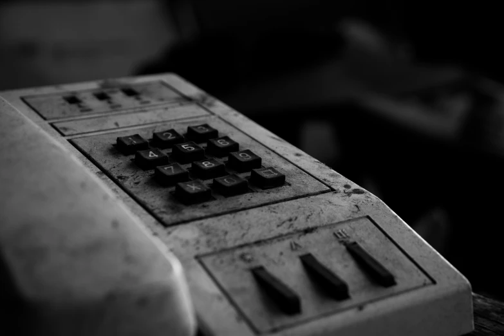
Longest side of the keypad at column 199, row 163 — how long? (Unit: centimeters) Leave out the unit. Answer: 7
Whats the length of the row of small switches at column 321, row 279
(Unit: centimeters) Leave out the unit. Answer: 4
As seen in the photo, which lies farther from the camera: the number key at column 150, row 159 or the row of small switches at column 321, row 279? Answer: number key
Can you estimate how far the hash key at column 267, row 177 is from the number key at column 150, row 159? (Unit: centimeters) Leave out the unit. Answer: 5
